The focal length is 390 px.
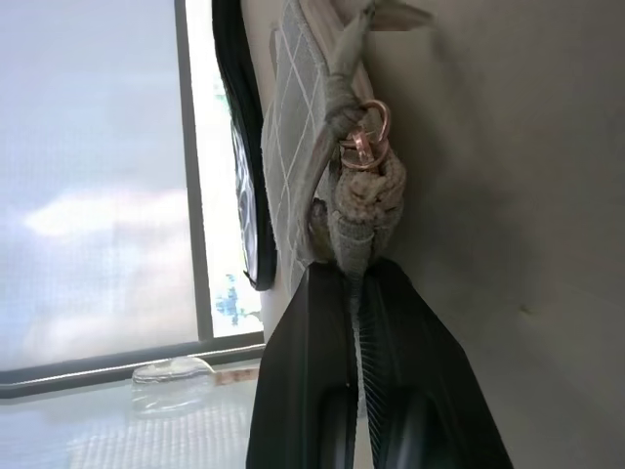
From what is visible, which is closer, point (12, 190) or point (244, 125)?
point (244, 125)

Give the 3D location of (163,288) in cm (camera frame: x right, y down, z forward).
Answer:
(-32.4, 11.3, 83.4)

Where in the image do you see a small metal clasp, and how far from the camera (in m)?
(368,137), 0.075 m

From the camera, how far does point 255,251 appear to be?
46.8 cm

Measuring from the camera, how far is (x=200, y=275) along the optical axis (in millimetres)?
859

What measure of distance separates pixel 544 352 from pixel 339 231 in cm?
4.6

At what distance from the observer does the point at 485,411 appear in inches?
2.34

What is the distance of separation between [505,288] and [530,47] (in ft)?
0.153

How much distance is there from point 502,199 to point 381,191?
2.6cm

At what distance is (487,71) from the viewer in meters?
0.076

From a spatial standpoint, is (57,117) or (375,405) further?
(57,117)

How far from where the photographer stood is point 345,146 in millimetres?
76

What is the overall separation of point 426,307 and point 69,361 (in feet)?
2.983

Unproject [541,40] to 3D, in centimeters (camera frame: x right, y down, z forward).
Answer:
(4.1, -3.5, 6.8)

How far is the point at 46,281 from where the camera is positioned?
30.66 inches

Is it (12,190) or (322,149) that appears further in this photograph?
(12,190)

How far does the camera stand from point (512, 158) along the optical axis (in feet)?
0.241

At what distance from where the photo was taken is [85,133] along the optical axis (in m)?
0.818
